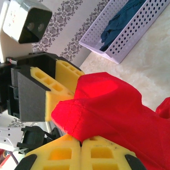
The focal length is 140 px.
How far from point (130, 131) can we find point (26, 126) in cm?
41.0

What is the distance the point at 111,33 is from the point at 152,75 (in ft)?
0.916

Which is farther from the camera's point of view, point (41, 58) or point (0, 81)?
point (41, 58)

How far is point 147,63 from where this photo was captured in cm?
41.5

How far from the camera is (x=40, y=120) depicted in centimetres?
14.1

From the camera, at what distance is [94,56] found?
0.656 metres

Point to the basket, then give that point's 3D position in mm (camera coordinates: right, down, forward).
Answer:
(134,31), at (161, -174, 461)

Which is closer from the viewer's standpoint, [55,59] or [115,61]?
[55,59]

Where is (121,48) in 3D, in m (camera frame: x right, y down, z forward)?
(0.122, -0.121, 0.473)

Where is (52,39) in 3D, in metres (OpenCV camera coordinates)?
(-0.151, -0.212, 0.652)

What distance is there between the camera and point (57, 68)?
19.4 centimetres

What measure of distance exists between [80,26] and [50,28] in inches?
5.85

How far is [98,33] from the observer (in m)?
0.666

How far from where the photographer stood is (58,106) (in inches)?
3.74

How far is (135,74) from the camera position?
0.426m

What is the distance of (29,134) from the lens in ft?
1.383

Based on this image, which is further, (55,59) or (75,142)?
(55,59)
